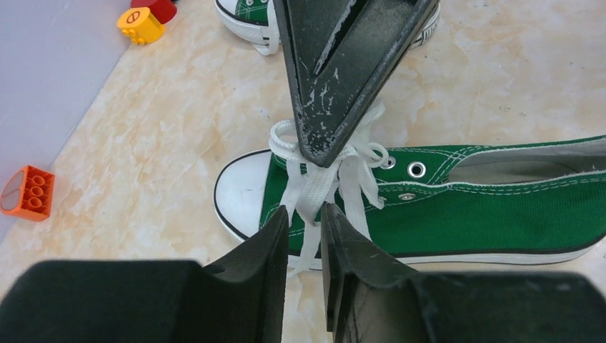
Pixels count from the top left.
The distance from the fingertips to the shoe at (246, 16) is 11 in.
